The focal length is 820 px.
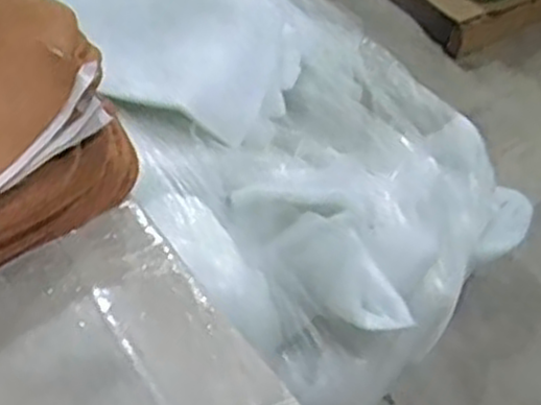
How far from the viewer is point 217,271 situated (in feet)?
3.902

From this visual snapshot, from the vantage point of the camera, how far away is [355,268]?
3.922 ft

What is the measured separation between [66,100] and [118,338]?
9.07 inches

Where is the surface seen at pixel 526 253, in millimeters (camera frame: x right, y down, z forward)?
(478, 97, 1627)

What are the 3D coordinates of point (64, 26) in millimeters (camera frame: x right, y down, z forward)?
(-206, -176, 806)

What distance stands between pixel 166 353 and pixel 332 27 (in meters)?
1.102

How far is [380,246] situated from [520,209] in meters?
0.473

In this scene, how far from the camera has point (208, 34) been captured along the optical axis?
4.504ft

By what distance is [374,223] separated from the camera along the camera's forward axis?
1278mm

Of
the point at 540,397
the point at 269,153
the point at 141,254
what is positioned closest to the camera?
the point at 141,254

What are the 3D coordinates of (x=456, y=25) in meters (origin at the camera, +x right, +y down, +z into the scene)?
(0.452, -0.435, 2.110)

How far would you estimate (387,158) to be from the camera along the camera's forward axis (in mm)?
1467

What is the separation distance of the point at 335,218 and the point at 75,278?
0.513 meters

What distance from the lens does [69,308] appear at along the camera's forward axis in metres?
0.761

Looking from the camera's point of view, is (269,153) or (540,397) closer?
(269,153)

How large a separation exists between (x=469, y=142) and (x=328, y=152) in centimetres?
29.6

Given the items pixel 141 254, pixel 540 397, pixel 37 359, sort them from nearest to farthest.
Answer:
1. pixel 37 359
2. pixel 141 254
3. pixel 540 397

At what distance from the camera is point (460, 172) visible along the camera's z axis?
5.039 feet

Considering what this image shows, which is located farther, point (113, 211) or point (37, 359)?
point (113, 211)

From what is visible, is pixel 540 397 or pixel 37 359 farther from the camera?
pixel 540 397

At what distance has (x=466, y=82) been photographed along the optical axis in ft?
6.251

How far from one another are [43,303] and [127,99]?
2.065 feet

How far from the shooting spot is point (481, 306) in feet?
5.314
